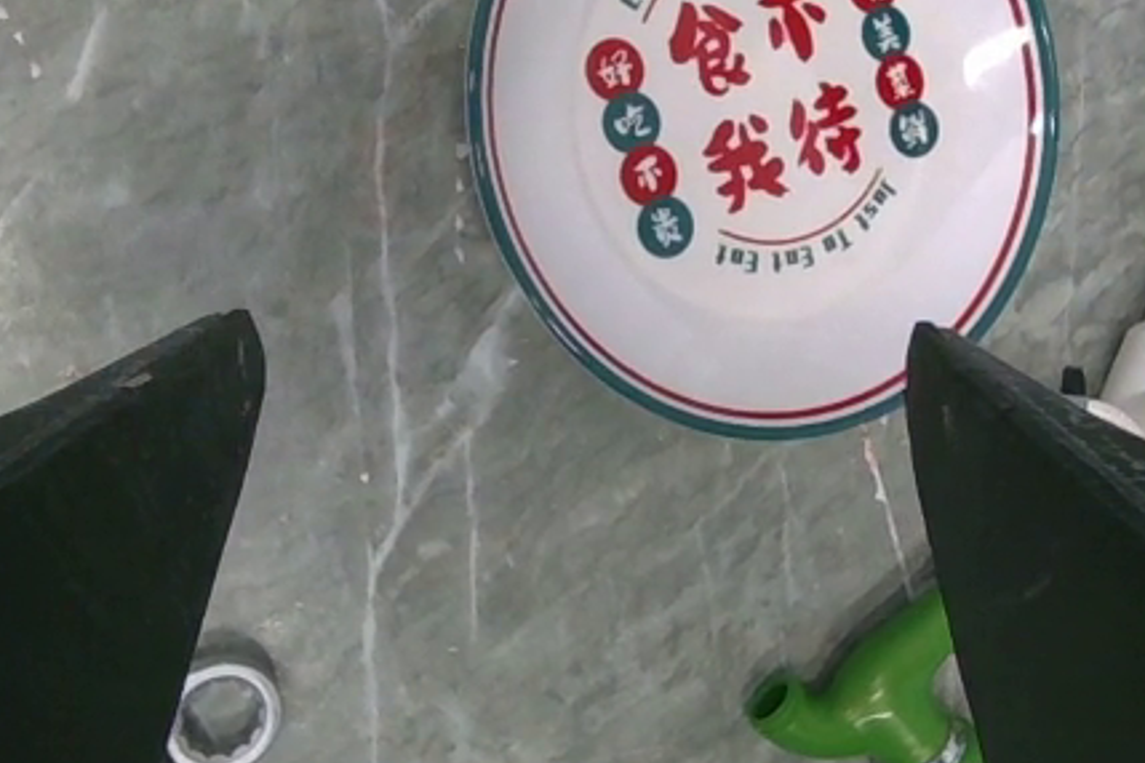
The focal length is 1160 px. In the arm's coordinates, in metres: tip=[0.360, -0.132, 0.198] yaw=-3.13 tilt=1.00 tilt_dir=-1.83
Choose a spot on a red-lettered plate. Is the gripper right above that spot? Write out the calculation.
Red-lettered plate: pixel (759, 97)
Where the gripper would land: (351, 306)
Gap right in the image ≈ 0.122 m
Gap up in the image ≈ 0.066 m
Image right, in the arm's axes = (cos(yaw), sin(yaw)) = (cos(-3.13), sin(-3.13)) = (-1.000, -0.012)
Image up, in the arm's axes = (-sin(yaw), cos(yaw)) = (0.012, -1.000)
Move = gap right · image right + gap up · image up = 0.122 · (-1.000, -0.012) + 0.066 · (0.012, -1.000) = (-0.121, -0.067) m
Goal = tip + move = (0.360, -0.132) + (-0.121, -0.067) = (0.239, -0.199) m
Distance to move = √((-0.121)² + (-0.067)²) = 0.138 m
Lined up (within 0.02 m)? 0.138 ≥ 0.02, so no
